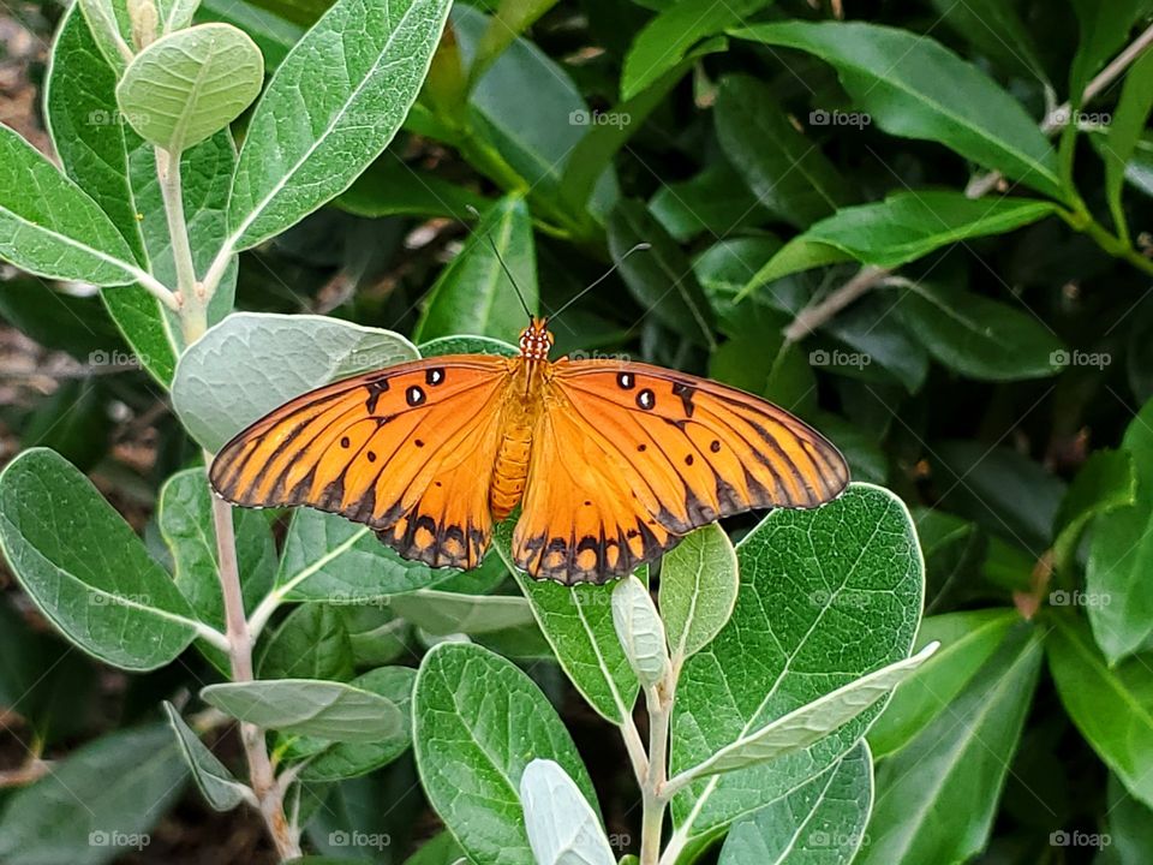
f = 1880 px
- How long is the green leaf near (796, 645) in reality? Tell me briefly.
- Maybe 4.7cm.
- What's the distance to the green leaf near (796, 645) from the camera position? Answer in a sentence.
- That's 22.1cm.
